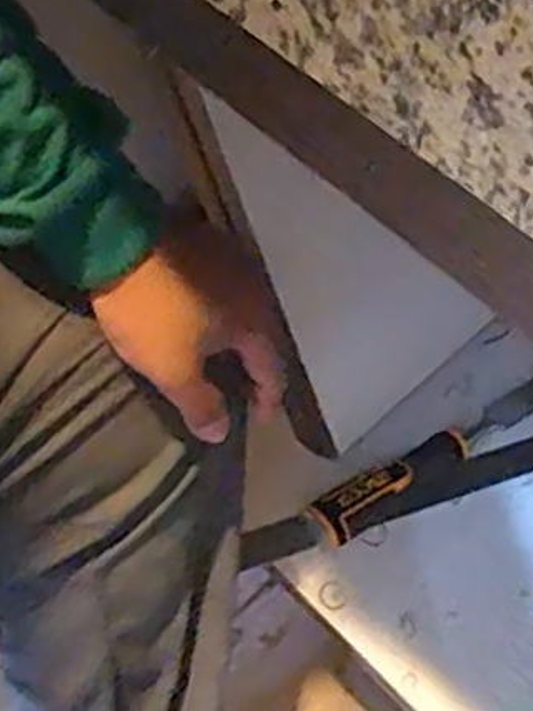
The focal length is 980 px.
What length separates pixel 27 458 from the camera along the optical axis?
50.5 cm

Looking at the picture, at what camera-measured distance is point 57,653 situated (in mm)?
556

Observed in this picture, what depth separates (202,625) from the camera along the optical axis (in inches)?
24.08

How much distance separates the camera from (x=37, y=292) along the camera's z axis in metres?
0.51

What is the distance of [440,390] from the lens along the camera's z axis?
30.68 inches

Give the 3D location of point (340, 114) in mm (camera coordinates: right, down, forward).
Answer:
(25, -80, 321)

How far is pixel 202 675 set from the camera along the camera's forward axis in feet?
2.02

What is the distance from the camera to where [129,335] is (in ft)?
1.61

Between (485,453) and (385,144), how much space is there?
0.46 m

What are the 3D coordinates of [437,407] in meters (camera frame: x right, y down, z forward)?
(0.137, 0.041, 0.778)

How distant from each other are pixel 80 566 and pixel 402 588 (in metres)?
0.25

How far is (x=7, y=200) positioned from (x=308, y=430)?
1.006 ft

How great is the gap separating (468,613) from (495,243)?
0.44 metres

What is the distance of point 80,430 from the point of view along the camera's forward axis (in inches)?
20.25

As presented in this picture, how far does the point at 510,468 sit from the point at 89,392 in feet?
1.20

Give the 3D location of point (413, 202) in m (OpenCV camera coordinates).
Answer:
(0.049, -0.051, 0.320)

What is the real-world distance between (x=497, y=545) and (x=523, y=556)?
21mm

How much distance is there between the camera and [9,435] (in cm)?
50.0
